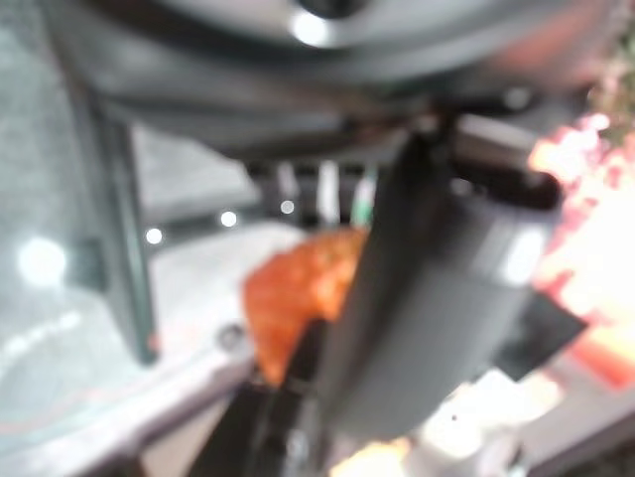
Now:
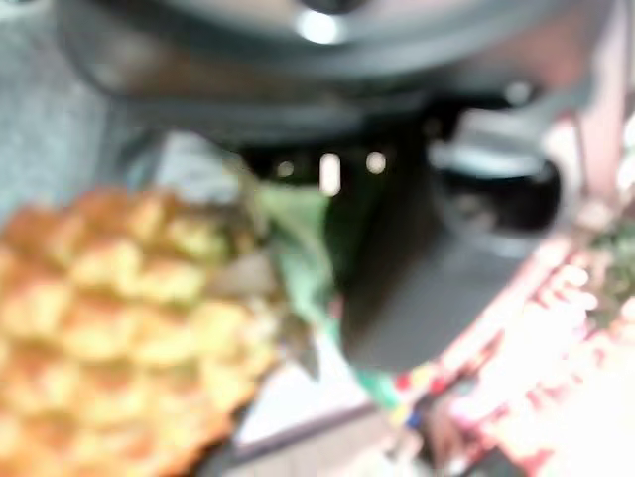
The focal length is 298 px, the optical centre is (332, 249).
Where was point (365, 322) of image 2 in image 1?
on the gripper
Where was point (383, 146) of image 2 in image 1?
on the gripper
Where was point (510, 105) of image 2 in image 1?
on the gripper
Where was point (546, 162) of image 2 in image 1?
on the gripper
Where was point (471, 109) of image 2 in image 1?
on the gripper
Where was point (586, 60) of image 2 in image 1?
on the gripper
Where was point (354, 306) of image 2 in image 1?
on the gripper
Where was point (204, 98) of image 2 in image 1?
on the gripper
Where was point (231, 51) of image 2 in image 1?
on the gripper
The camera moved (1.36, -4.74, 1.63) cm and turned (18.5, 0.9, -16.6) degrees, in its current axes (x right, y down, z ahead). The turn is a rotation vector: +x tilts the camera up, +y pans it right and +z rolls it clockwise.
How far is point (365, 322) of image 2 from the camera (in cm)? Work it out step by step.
Match in image 1: it moves with the camera, so can't triangulate
Depth ≈ 8.6 cm
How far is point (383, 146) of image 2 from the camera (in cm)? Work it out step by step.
Match in image 1: it moves with the camera, so can't triangulate
Depth ≈ 7.0 cm
